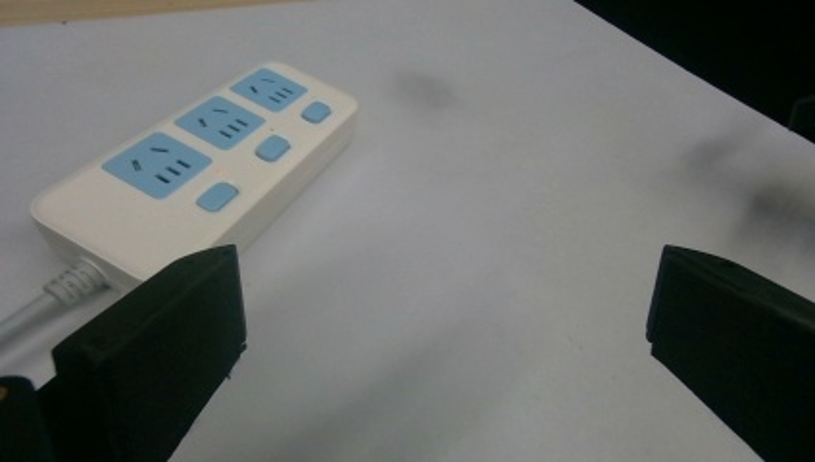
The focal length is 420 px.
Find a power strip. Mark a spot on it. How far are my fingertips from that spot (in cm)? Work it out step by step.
Where the fingertips would meet: pixel (445, 255), depth ≈ 11.2 cm
Power strip: pixel (191, 187), depth ≈ 19.0 cm
Forward = object depth - fingertip depth = 19.0 - 11.2 = 7.8 cm
Right of the fingertips ≈ -10.9 cm
Down from the fingertips ≈ -2.6 cm
Distance = √(forward² + right² + down²) = √(7.8² + (-10.9)² + (-2.6)²) = 13.7 cm
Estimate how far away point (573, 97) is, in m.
0.407
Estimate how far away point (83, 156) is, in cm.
22.1
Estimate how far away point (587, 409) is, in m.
0.200
